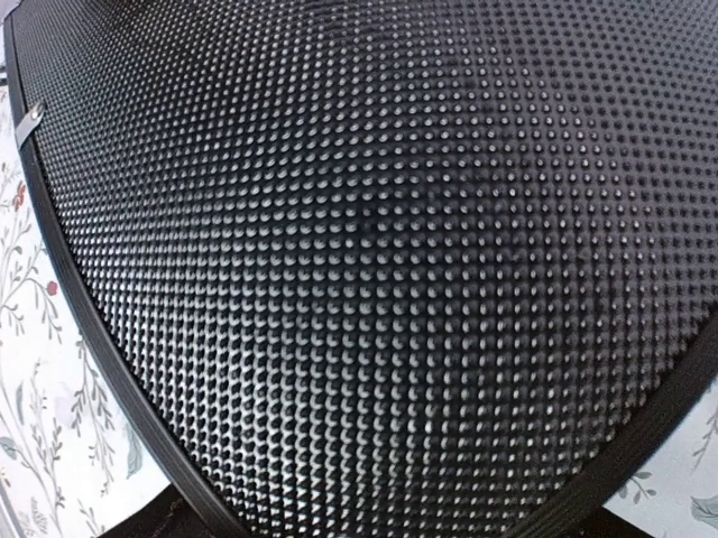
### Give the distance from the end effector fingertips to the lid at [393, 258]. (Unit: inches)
Approximately 2.8 inches.

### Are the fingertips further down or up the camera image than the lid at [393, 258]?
Down.

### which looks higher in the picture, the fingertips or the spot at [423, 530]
The fingertips.

